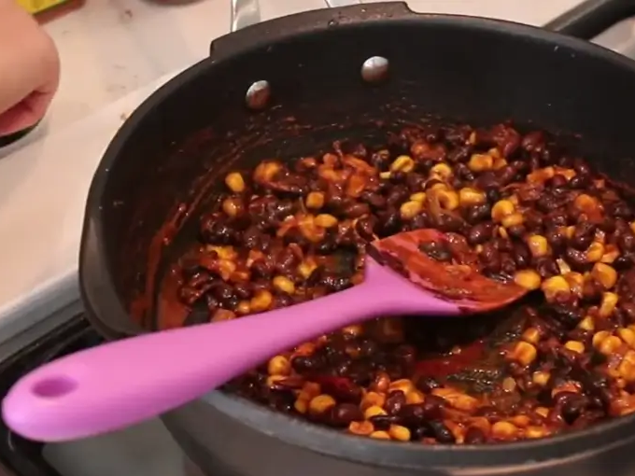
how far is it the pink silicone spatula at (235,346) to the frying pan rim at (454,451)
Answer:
0.090 m
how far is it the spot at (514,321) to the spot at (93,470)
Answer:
0.206 m
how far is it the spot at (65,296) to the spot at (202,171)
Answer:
0.091 m
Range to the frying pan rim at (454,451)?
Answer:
0.571 m
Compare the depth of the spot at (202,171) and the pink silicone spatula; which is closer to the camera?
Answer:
the pink silicone spatula
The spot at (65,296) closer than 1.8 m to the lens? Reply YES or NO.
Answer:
YES
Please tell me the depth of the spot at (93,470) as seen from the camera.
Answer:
0.706 m
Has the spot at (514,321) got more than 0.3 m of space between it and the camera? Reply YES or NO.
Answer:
YES
